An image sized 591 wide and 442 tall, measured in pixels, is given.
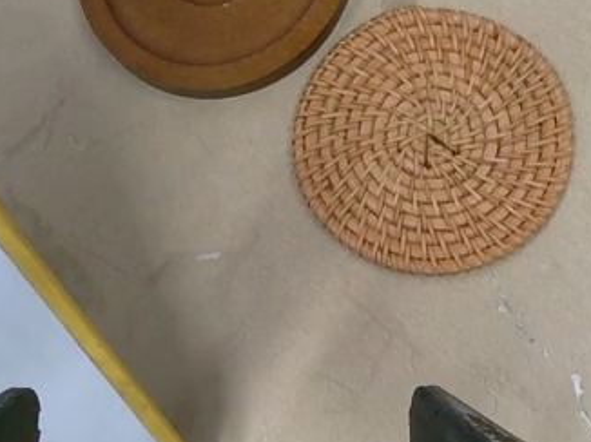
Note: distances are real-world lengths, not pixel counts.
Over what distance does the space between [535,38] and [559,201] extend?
0.061 meters

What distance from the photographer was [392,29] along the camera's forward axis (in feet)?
0.885

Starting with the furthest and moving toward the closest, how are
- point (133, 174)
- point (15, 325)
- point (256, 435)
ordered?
point (133, 174) > point (256, 435) > point (15, 325)

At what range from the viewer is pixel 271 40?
0.270m

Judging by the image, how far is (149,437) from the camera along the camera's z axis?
0.733ft

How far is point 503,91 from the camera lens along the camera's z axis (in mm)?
261

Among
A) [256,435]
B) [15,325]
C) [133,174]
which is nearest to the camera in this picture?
[15,325]

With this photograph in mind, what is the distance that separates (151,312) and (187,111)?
8.0 centimetres

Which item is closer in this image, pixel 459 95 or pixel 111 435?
pixel 111 435

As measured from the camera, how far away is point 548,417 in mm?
246

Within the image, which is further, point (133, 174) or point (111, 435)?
point (133, 174)

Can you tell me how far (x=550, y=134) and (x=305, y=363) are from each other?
12.0 centimetres

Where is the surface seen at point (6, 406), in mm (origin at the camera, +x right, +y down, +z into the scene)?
(-53, 34, 125)

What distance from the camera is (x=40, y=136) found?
0.286 m

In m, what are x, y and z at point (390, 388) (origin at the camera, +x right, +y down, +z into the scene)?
(0.034, 0.061, 0.254)

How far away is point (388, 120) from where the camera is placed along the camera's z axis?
0.265m

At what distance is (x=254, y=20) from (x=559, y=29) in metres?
0.111

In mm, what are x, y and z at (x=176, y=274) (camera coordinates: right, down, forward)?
(-46, 21, 270)

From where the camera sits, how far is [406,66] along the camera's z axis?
0.874 feet

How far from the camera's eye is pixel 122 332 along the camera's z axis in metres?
0.269

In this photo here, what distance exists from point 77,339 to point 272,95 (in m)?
0.122
